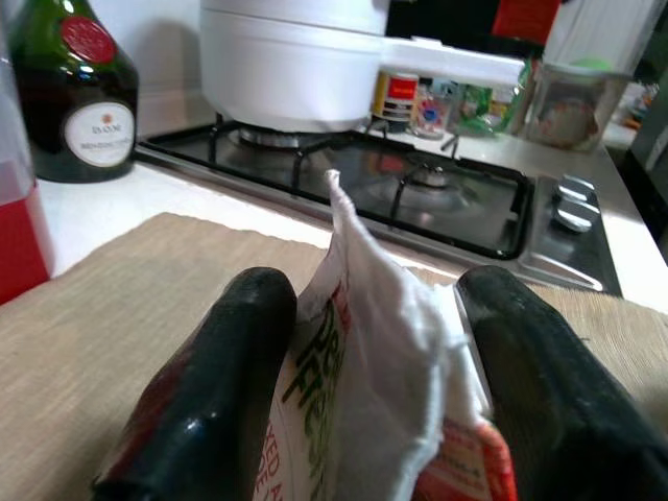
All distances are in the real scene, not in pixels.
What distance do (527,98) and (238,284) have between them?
0.844 metres

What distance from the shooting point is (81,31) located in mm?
323

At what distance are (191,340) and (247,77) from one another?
378mm

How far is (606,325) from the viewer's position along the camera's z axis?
0.867 ft

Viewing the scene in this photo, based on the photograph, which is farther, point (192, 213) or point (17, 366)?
point (192, 213)

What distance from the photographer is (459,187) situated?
45.2 centimetres

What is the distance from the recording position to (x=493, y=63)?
474mm

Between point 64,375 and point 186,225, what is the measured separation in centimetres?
15.3

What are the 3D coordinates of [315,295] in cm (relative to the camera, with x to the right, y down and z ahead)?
(-0.5, 0.9, 9.4)

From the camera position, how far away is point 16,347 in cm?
19.2

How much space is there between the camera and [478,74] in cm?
47.6

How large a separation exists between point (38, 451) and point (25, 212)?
12.2 centimetres

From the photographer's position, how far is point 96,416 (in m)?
0.168

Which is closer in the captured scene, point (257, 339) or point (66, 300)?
point (257, 339)

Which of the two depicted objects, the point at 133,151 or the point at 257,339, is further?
the point at 133,151

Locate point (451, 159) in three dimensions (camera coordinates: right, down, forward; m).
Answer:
(0.119, -0.099, 0.447)

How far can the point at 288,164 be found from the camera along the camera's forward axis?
0.443m

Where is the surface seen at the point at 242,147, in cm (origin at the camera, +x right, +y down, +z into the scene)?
(-10.6, -11.7, 47.0)

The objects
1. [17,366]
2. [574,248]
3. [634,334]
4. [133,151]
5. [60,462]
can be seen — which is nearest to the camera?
[60,462]

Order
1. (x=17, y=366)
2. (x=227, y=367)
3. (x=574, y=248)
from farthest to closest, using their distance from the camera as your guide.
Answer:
(x=574, y=248)
(x=17, y=366)
(x=227, y=367)

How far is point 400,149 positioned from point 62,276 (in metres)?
0.428

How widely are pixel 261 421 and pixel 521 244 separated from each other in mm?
310

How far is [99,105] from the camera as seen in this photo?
33.7 cm
